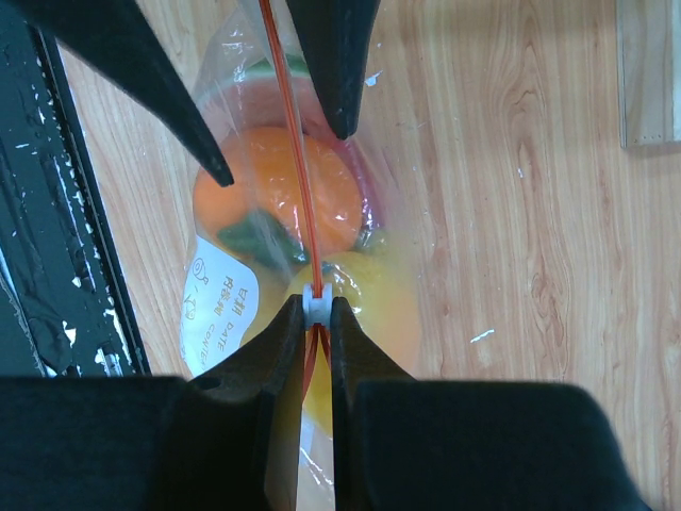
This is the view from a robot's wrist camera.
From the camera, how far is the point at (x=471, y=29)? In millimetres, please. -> 347 mm
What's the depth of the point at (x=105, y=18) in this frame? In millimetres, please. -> 74 mm
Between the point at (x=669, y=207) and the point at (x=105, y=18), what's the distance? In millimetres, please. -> 511 mm
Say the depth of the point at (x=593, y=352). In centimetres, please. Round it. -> 42 cm
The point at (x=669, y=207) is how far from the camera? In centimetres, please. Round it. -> 42 cm
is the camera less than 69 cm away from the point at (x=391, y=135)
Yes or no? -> yes
